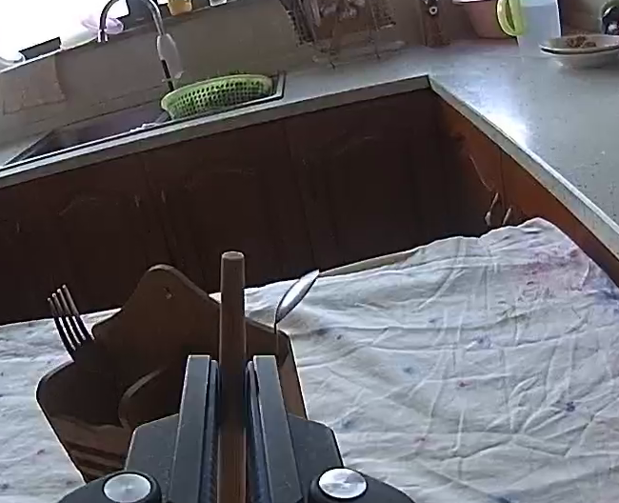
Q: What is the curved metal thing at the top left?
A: It is a kitchen faucet.
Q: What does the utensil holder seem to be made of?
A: It seems to be made of wood.
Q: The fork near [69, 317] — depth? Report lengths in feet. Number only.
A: 1.2
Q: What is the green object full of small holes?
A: It looks like a plastic colander or draining basket.
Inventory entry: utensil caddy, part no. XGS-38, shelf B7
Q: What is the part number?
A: XGS-38
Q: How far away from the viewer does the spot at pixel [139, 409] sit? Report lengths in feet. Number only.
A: 1.0
